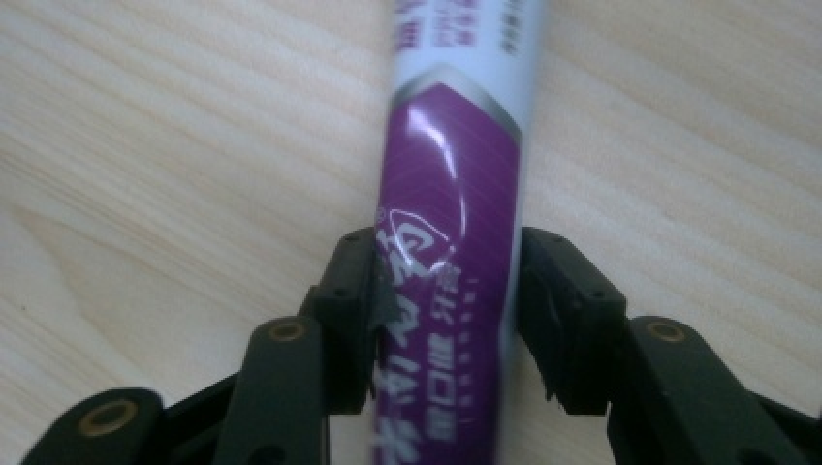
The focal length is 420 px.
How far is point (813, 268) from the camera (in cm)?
11.5
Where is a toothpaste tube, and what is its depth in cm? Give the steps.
Pixel: (466, 51)
Edges: (377, 224), (518, 237)
Size in pixels = √((518 − 377)² + (237 − 224)²) = 142 px
Real size ≈ 2.9 cm
Distance = focal length × real size ÷ size in pixels = 420 × 2.9 ÷ 142 = 8.6 cm
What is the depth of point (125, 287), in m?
0.12
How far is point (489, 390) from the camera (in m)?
0.08
